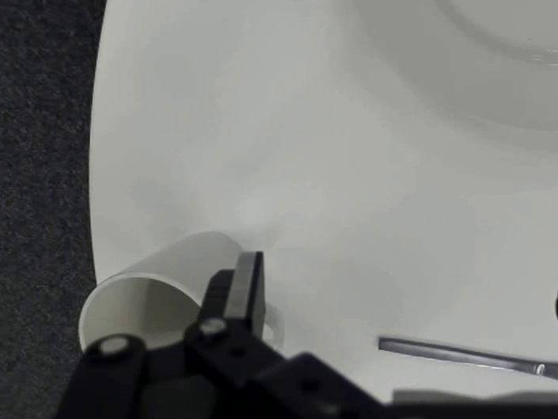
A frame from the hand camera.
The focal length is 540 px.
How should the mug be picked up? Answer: Gently, by its side or handle
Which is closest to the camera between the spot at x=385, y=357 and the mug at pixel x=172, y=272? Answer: The mug at pixel x=172, y=272.
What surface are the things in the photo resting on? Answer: They are on a smooth white tabletop with a curved edge.
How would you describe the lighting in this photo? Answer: Dim and soft, with faint shadows
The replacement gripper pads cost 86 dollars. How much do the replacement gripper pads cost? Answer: 86 dollars
